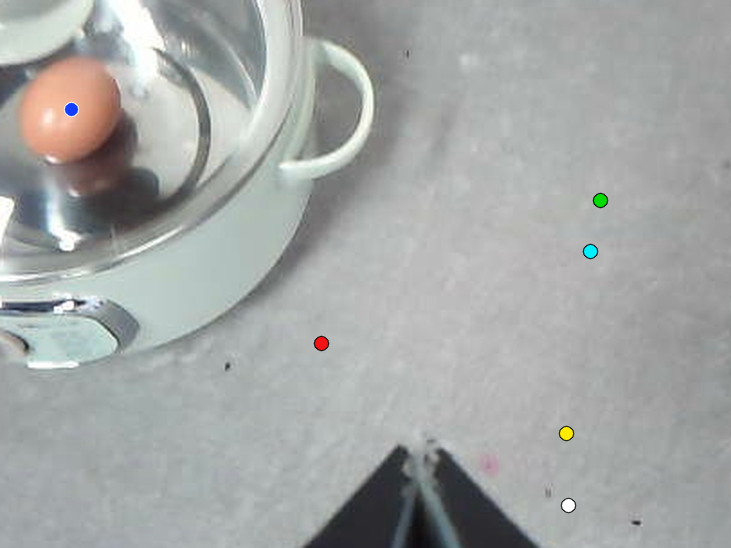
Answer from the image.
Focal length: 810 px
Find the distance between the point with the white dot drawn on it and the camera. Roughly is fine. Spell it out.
Forty-four centimetres
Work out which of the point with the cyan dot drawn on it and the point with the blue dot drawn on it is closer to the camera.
The point with the blue dot drawn on it
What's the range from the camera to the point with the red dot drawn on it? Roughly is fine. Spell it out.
Forty-seven centimetres
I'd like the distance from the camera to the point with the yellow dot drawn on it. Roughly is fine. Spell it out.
Forty-six centimetres
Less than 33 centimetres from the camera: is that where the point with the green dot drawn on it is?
No
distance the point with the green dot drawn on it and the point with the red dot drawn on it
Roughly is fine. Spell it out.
Twenty centimetres
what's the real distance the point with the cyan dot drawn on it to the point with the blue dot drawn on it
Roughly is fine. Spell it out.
Thirty centimetres
